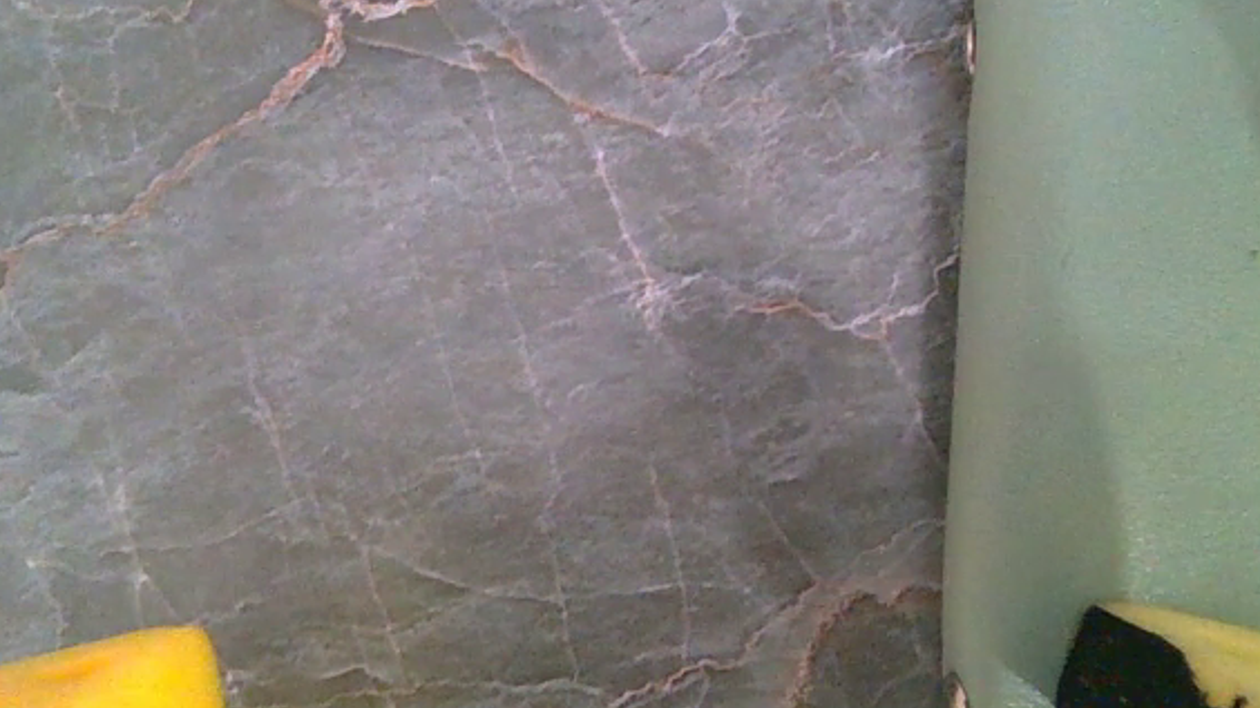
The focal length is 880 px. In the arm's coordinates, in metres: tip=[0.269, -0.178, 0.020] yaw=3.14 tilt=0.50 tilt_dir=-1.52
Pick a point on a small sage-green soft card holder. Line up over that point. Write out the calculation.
Small sage-green soft card holder: at (1160, 400)
Spot straight below the gripper: (649, 617)
Gap right in the image: about 0.051 m
Gap up in the image: about 0.026 m
Image right, in the arm's axes = (cos(yaw), sin(yaw)) = (cos(3.14), sin(3.14)) = (-1.000, 0.002)
Image up, in the arm's axes = (-sin(yaw), cos(yaw)) = (-0.002, -1.000)
Move = gap right * image right + gap up * image up = 0.051 * (-1.000, 0.002) + 0.026 * (-0.002, -1.000) = (-0.051, -0.026) m
New position = tip + move = (0.269, -0.178) + (-0.051, -0.026) = (0.218, -0.204) m
Length of the move = sqrt((-0.051)^2 + (-0.026)^2) = 0.057 m
Lined up to begin with (within 0.02 m)? 0.057 >= 0.02, so no
